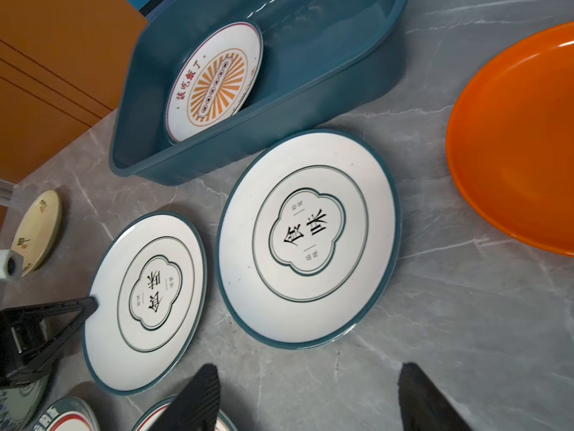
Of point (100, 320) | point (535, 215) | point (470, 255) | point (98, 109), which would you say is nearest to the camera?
point (535, 215)

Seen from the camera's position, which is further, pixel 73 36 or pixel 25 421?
pixel 73 36

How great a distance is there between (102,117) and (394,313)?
66.1 centimetres

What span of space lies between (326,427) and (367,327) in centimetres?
7.3

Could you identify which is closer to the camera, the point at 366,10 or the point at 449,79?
the point at 449,79

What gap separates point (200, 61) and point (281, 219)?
0.284 meters

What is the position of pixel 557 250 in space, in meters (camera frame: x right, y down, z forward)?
(0.151, 0.018, 0.153)

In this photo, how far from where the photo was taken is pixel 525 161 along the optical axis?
183 mm

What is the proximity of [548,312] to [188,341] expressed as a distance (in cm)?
28.5

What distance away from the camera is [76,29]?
47.0cm

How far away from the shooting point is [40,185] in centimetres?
66.4

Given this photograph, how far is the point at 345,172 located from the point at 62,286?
1.567 feet

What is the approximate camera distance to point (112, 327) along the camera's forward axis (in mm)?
359

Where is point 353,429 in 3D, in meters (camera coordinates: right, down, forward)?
(0.047, 0.139, 0.201)

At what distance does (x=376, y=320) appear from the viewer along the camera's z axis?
0.701 feet

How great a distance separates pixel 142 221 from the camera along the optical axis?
0.380 meters

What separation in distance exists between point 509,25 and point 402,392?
0.276 metres

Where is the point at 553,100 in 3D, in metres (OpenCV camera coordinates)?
(0.179, -0.072, 0.182)

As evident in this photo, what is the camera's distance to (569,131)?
6.85 inches

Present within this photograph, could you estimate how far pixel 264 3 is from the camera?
386 mm

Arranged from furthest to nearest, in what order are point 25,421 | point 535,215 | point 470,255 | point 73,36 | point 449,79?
point 73,36, point 25,421, point 449,79, point 470,255, point 535,215

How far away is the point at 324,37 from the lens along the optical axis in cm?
32.3

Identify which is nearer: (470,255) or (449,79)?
(470,255)
